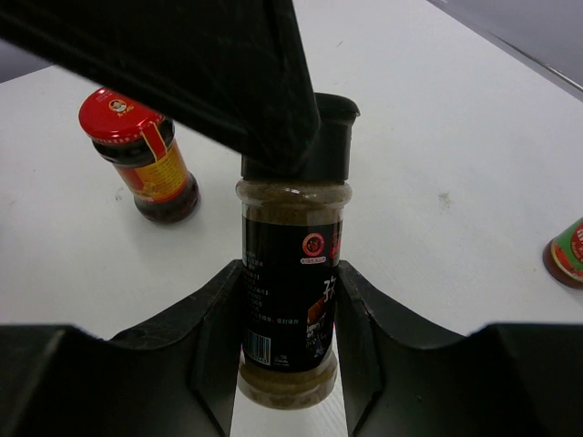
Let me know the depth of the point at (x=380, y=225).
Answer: Somewhere near 0.369 m.
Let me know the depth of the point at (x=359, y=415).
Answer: Somewhere near 0.087 m.
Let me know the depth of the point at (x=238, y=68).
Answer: Somewhere near 0.061 m.
